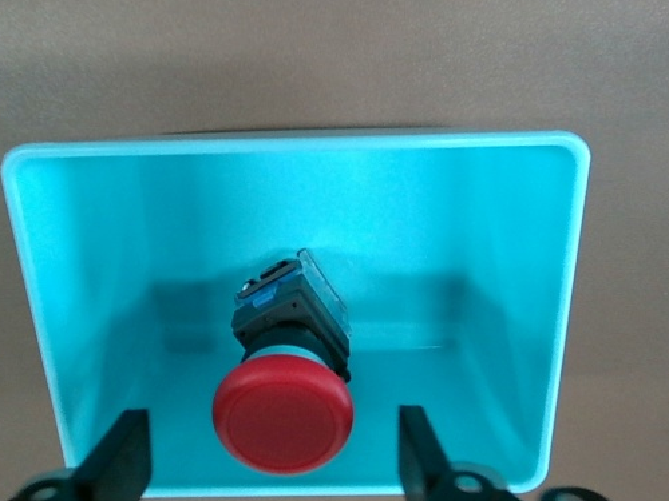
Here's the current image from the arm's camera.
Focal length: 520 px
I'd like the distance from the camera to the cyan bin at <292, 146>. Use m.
It's about 0.124 m away.
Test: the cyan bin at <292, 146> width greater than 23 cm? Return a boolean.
false
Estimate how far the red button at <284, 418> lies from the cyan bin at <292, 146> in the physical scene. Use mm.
I get 71 mm.
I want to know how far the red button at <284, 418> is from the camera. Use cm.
The depth is 13.6 cm.
